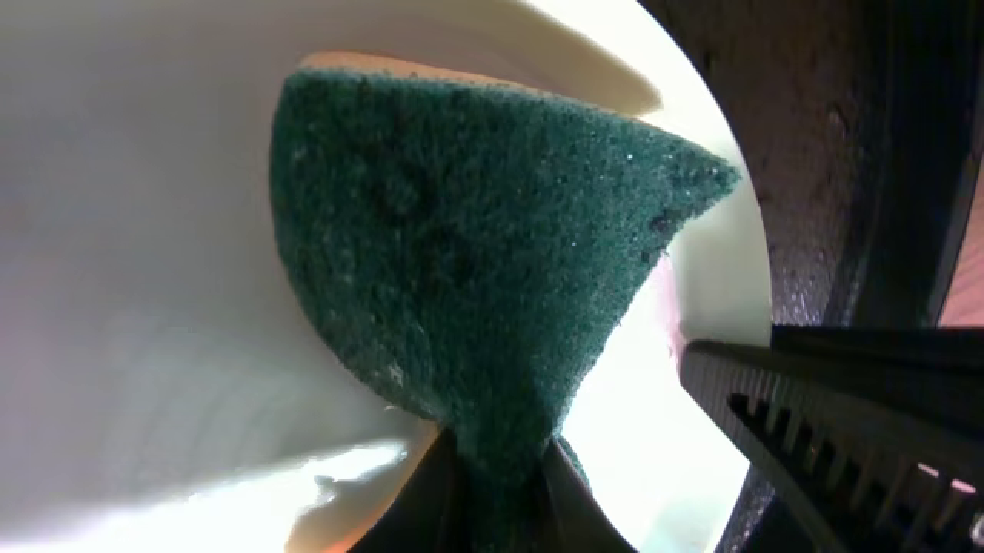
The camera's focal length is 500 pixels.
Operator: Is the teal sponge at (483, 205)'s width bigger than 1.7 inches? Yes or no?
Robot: Yes.
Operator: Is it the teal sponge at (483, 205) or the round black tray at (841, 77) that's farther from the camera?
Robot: The round black tray.
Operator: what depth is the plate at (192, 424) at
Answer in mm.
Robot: Approximately 87 millimeters.
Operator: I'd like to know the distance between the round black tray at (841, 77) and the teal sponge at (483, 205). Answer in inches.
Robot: Approximately 4.9 inches.
